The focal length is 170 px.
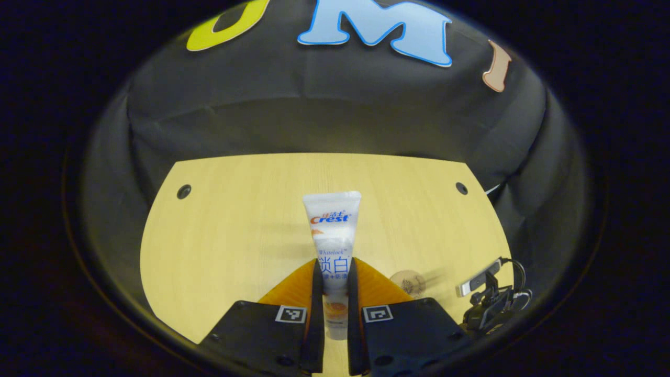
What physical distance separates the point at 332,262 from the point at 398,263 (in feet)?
0.975

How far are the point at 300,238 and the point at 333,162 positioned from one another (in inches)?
11.80

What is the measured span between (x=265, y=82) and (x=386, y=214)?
0.534 meters

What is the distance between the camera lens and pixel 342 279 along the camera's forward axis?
0.381 feet

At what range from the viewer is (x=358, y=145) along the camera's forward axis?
53.0 cm

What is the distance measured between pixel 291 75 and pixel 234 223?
0.467 m

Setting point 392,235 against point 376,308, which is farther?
point 392,235

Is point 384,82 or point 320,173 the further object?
point 320,173

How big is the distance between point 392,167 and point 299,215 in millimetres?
360

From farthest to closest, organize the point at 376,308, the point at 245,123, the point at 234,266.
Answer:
the point at 245,123
the point at 234,266
the point at 376,308

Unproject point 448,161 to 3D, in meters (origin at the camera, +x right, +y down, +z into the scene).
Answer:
(0.494, -0.143, 0.587)

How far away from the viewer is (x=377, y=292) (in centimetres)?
8.6

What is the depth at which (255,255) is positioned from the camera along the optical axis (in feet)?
1.040

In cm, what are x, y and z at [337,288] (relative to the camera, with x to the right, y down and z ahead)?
(0.2, 9.2, 11.5)

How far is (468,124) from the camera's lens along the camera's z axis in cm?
42.3

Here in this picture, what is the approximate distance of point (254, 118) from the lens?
1.398 feet

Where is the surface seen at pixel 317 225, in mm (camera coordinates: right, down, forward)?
(-14, 31, 125)

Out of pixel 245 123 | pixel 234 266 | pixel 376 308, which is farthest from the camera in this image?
pixel 245 123

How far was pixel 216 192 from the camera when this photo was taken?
41.4 centimetres

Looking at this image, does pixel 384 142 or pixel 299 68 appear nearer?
pixel 299 68

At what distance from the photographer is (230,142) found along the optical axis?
1.594 feet

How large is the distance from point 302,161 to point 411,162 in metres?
0.399

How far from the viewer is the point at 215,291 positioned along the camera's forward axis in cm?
23.1
